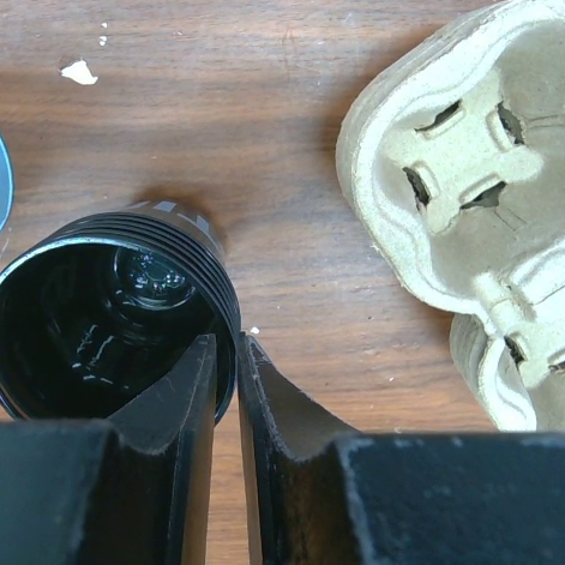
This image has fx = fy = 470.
### How far across, left or right, is the black cup from the jaws?
[1] right by 2.3 inches
[2] left by 2.3 inches
2

### Given the gripper's current pointing direction, how far ahead of the fingertips is the black cup?
[1] 15.4 inches
[2] 1.7 inches
[3] 3.5 inches
[4] 7.4 inches
2

